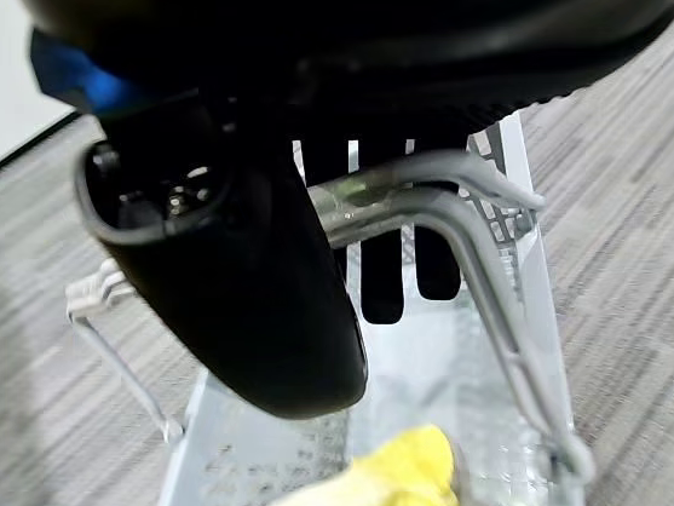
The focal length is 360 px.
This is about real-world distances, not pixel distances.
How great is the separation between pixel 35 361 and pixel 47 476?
367 millimetres

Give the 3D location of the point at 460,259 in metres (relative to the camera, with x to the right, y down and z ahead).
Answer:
(0.030, 0.002, 0.087)

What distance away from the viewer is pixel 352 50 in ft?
0.169

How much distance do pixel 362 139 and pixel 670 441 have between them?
2.078 ft

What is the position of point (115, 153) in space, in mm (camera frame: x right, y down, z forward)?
(-38, -17, 65)

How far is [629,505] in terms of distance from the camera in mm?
437

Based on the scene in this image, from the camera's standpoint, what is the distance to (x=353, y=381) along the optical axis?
0.244ft

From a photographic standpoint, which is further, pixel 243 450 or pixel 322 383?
pixel 243 450

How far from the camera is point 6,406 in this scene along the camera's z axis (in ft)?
3.186

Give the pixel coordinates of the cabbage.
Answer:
[370, 501]

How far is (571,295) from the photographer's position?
609 mm

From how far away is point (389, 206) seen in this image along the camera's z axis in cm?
8.2

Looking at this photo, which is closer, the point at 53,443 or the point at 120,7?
the point at 120,7

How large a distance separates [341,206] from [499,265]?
0.137 feet

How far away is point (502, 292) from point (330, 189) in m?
0.051

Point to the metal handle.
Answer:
(450,211)

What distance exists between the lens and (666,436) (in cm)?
46.1

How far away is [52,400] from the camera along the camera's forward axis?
0.926 m
